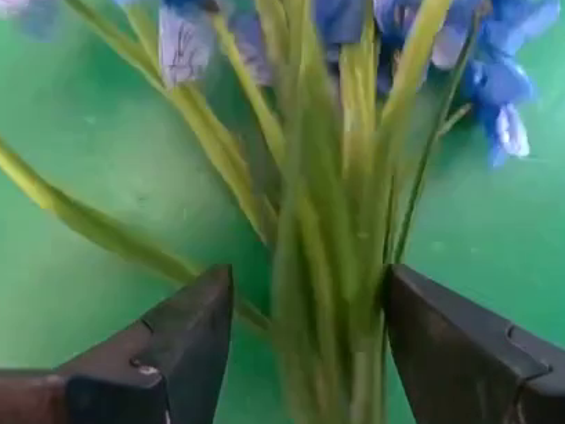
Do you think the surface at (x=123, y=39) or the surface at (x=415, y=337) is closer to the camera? surface at (x=415, y=337)
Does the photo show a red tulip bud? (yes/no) no
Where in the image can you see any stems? (x=312, y=355)
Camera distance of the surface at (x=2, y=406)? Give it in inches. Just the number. 1.3
